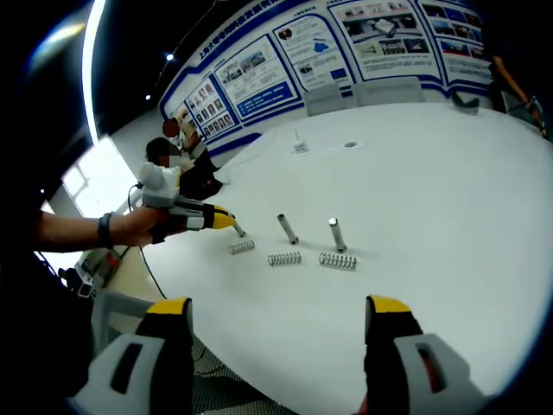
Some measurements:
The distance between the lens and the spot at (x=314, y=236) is 291 millimetres.
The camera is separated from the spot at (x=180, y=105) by 2976 millimetres.
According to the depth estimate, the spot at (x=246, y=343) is 190 millimetres from the camera.
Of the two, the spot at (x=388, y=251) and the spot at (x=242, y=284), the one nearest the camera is the spot at (x=388, y=251).
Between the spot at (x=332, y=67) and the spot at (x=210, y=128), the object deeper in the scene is the spot at (x=210, y=128).
